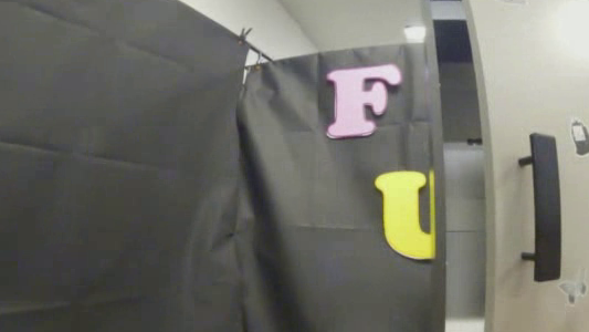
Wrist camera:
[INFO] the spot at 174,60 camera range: 43.8 in
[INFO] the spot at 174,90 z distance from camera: 43.3 in
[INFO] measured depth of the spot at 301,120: 51.4 in
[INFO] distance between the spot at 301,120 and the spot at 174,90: 18.9 in
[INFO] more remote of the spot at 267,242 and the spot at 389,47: the spot at 389,47
